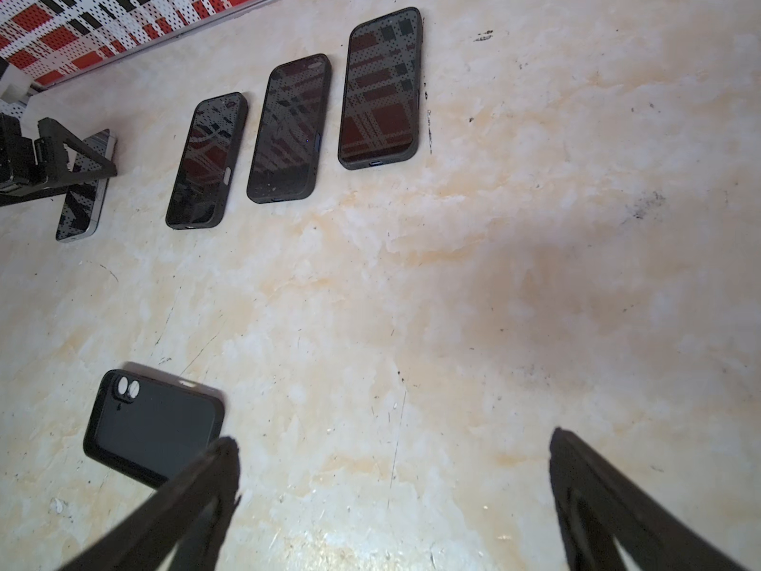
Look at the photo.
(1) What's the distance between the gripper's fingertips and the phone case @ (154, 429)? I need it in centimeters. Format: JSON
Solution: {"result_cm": 29.5}
